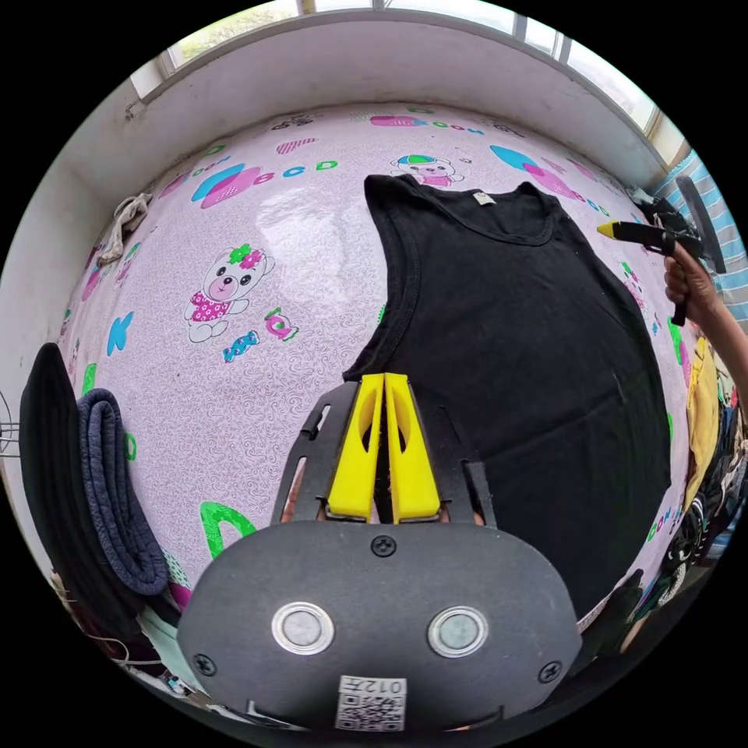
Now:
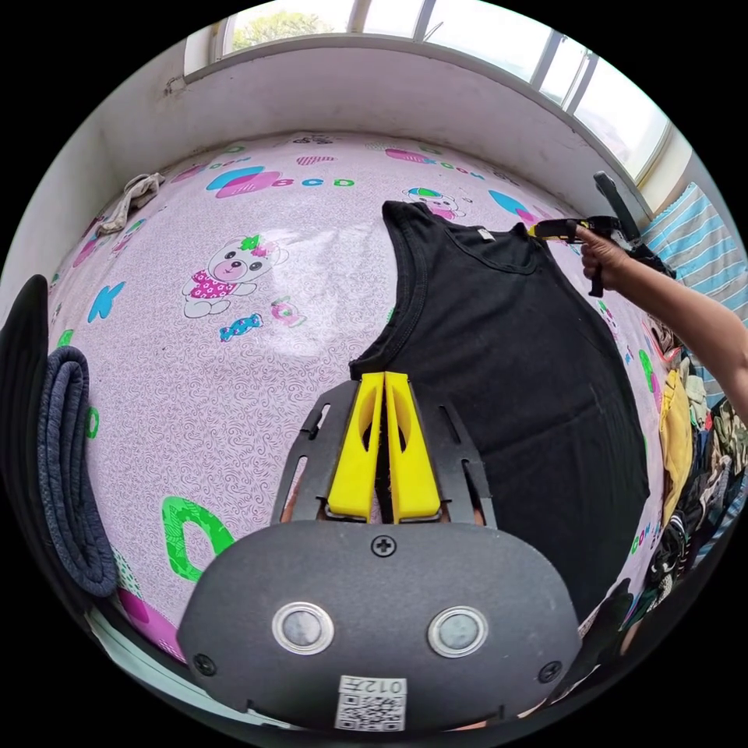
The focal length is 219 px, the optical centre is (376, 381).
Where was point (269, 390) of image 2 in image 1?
[272, 405]
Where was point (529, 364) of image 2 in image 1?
[539, 349]
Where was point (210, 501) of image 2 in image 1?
[238, 503]
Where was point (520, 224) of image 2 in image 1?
[527, 183]
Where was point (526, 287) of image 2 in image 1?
[538, 261]
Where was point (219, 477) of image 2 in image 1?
[242, 483]
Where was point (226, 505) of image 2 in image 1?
[250, 506]
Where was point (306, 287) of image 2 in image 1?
[295, 294]
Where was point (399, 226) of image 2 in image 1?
[384, 208]
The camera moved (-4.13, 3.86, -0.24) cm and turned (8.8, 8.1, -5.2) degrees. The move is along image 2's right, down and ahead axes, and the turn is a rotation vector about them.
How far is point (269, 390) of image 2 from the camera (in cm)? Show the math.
In image 1: (272, 405)
Lens distortion: too large to triangulate
Depth by eye: about 20.5 cm
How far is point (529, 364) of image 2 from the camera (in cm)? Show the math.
In image 1: (539, 349)
Lens distortion: too large to triangulate
Depth by eye: about 26.1 cm
